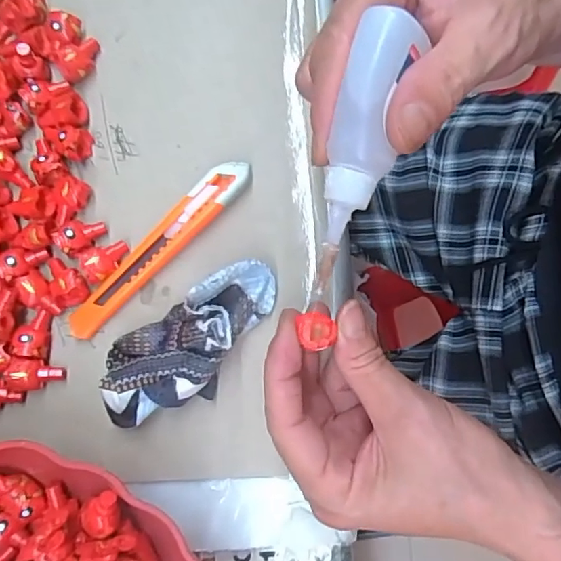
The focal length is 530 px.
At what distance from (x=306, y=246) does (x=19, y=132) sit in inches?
6.51

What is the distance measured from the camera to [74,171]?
0.959 ft

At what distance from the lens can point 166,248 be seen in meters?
0.274

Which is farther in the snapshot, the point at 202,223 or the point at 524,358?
the point at 524,358

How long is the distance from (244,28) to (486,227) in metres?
0.229

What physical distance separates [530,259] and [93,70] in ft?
1.007

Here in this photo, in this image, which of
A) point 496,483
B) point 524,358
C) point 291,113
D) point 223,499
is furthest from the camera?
point 524,358

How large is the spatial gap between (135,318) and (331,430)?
118mm

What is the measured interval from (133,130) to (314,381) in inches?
6.59

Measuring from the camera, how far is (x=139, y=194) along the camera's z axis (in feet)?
0.952

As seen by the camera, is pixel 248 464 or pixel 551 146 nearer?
pixel 248 464

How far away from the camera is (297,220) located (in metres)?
0.275

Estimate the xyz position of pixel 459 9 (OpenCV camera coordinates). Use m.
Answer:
(0.063, -0.094, 0.186)

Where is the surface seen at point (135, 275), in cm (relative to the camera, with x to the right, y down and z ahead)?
(-7.3, -0.2, 27.3)

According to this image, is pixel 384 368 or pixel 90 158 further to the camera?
pixel 90 158

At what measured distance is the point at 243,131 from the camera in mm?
292

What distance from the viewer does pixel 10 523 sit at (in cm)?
25.0

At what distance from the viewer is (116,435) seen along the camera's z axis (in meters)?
0.262

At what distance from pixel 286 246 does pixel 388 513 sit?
138 millimetres

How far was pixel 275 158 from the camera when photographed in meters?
0.286

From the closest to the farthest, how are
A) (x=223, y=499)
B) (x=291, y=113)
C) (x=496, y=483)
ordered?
(x=496, y=483) < (x=223, y=499) < (x=291, y=113)

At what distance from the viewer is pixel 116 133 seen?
0.296 m

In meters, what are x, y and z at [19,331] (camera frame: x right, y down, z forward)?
(-0.129, 0.026, 0.268)
